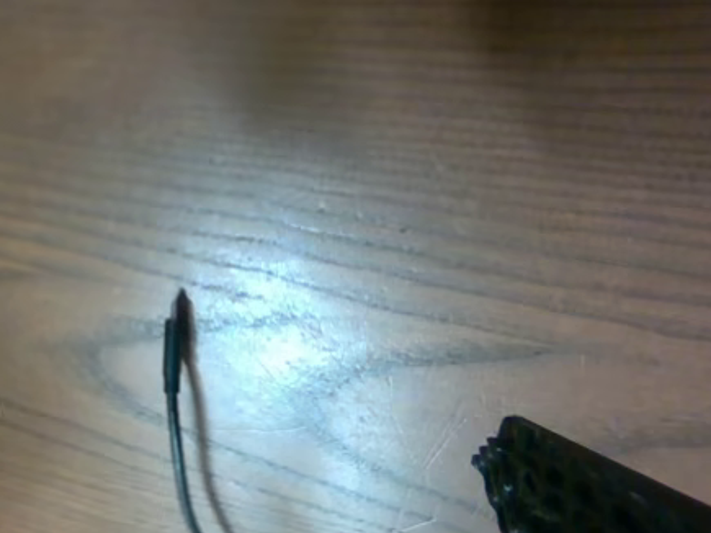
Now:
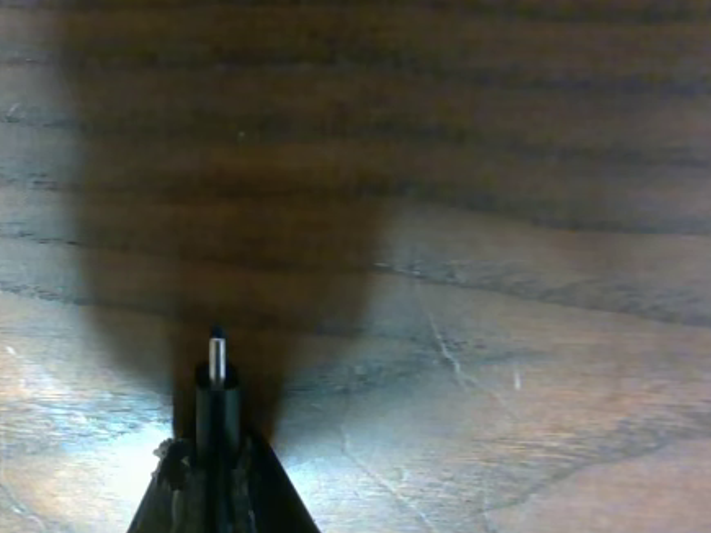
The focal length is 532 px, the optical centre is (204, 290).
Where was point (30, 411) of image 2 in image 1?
[121, 323]
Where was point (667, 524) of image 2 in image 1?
[396, 417]
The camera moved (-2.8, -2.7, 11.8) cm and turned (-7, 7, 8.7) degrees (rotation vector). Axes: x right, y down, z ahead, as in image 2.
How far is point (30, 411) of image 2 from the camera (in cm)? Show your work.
Match in image 1: (121, 323)
Lens distortion: small
Corrected for the turn = (121, 323) rotated by (7, -7, -8.7) degrees = (54, 276)
Shift in y = 276 − 411 = -135 px
Pixels from centre = 276 − 290 = -14 px
Depth = (focal length × move down − pixels from centre × move ahead) / shift = (532 × (-2.7) − (-14) × 11.8) / (-135) = (-1436.4 − (-165.2)) / (-135) = -1271.2 / (-135) = 9.4 cm
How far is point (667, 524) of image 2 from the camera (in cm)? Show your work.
Match in image 1: (396, 417)
Lens distortion: small
Corrected for the turn = (396, 417) rotated by (7, -7, -8.7) degrees = (334, 323)
Shift in x = 334 − 667 = -333 px
Pixels from centre = 334 − 204 = 130 px
Depth = (focal length × move right − pixels from centre × move ahead) / shift = (532 × (-2.8) − 130 × 11.8) / (-333) = (-1489.6 − 1534) / (-333) = -3023.6 / (-333) = 9.1 cm
